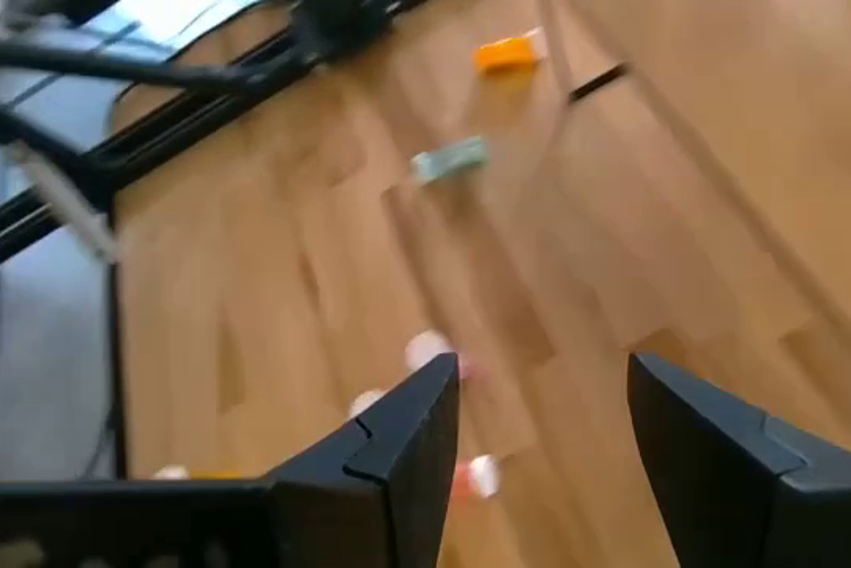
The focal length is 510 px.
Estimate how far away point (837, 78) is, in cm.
24.4
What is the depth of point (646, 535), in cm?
32.6
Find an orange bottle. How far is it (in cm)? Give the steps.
Location: (516, 52)
Opposite edges: (477, 64), (546, 43)
Size in pixels = √((546 − 477)² + (64 − 43)²) = 72 px
Real size ≈ 7.2 cm
Depth = focal length × real size / size in pixels = 510 × 7.2 / 72 = 51.0 cm
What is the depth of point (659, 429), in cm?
9.0
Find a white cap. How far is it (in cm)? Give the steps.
Location: (484, 470)
Opposite edges: (484, 455), (484, 497)
Size in pixels = 497 − 455 = 42 px
Real size ≈ 2.9 cm
Depth = focal length × real size / size in pixels = 510 × 2.9 / 42 = 35.2 cm
